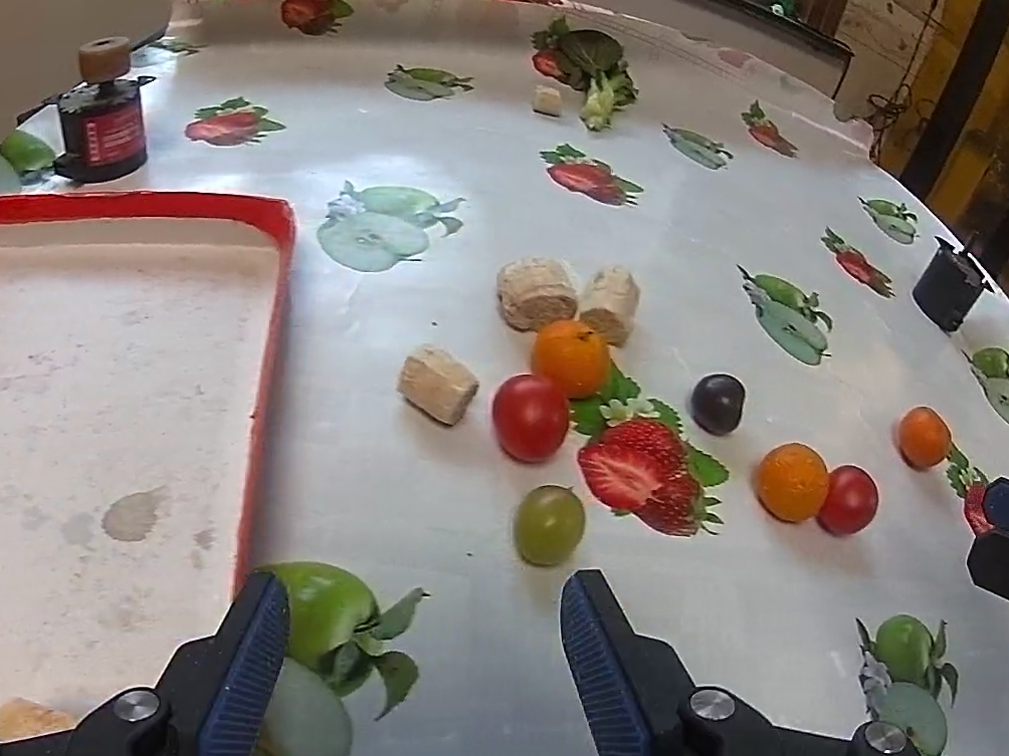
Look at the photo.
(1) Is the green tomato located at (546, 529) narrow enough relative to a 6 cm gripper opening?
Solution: Yes.
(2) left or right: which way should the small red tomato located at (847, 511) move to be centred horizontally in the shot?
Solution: left
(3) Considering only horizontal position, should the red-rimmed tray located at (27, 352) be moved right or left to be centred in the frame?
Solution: right
